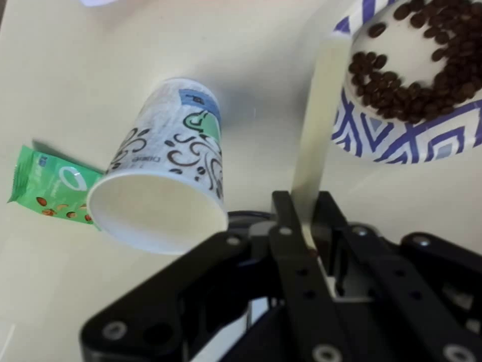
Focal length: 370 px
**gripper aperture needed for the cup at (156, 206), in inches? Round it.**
About 3 inches.

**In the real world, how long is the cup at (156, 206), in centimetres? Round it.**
About 12 centimetres.

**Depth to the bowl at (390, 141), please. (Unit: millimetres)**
About 290 millimetres.

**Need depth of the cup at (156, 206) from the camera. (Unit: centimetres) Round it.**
About 27 centimetres.

